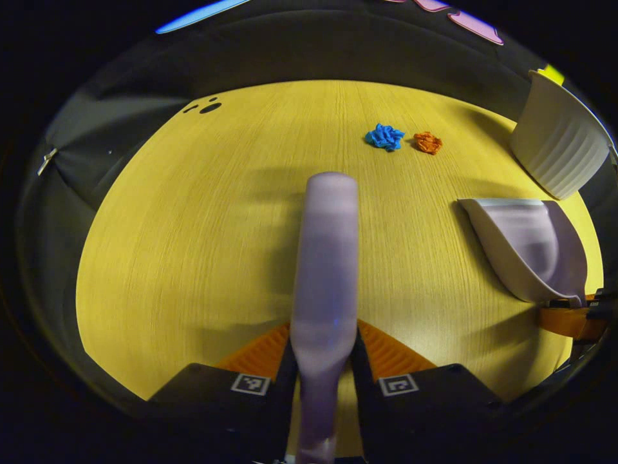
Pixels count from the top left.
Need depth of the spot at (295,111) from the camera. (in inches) 10.6in.
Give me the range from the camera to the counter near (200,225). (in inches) 7.4in.
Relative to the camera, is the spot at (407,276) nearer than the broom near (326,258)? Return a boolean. False
